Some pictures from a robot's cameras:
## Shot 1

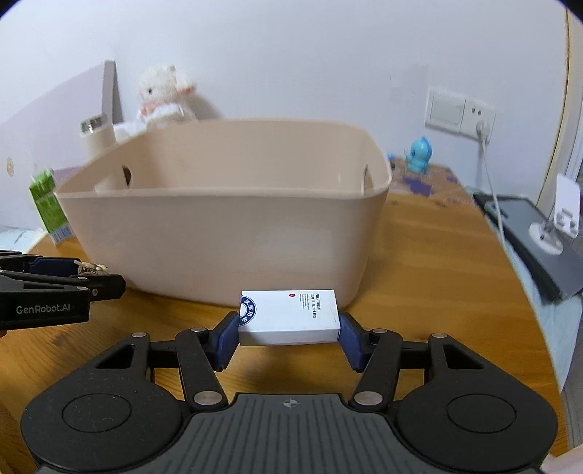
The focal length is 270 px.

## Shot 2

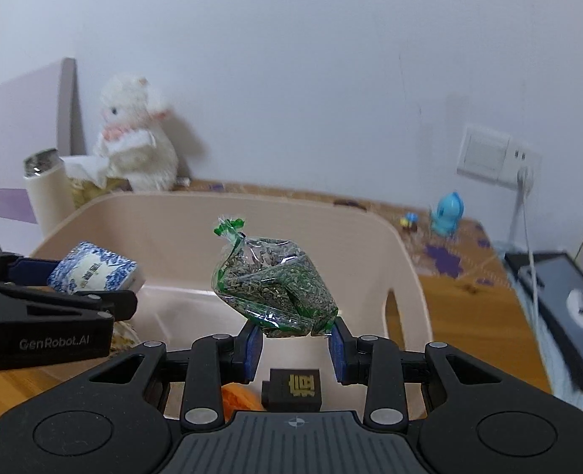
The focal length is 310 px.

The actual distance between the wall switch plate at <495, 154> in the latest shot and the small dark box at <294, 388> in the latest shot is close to 20.0 in.
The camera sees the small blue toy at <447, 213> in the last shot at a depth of 17.9 in.
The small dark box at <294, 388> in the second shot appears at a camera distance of 8.5 in.
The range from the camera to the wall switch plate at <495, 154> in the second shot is 18.0 in.
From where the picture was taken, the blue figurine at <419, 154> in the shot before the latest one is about 18.3 in away.
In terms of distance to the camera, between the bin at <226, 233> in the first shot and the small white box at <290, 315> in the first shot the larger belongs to the bin.
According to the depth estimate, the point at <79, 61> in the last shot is 19.0 in from the camera.
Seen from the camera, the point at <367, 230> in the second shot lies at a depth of 10.7 in.
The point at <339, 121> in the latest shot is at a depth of 19.5 in.
